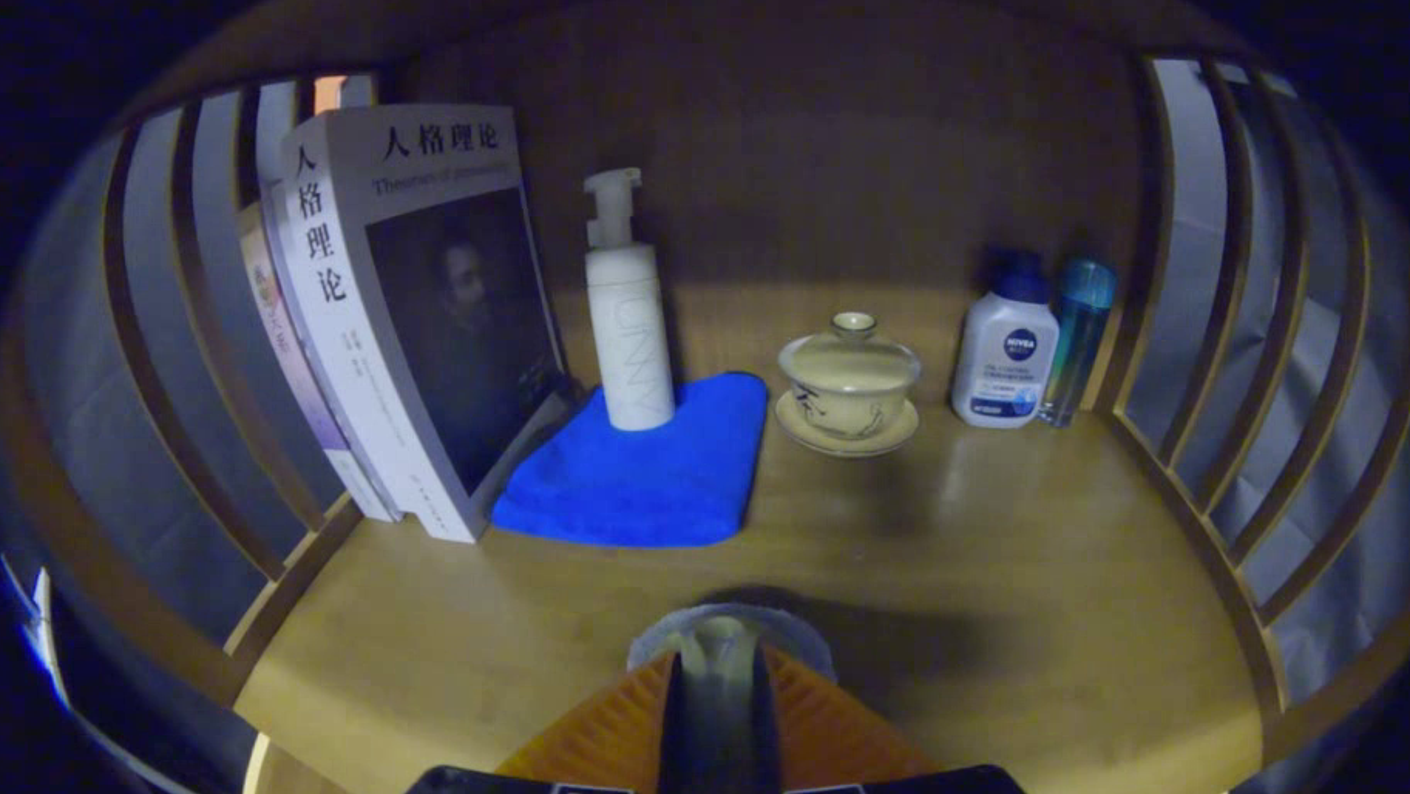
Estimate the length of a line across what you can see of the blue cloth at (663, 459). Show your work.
Real size ≈ 12.7 cm
Endpoints: (525, 459), (755, 459)
Apparent size = 755 − 525 = 230 px
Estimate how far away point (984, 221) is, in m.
0.24
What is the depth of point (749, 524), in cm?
25.1
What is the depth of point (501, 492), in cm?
26.8
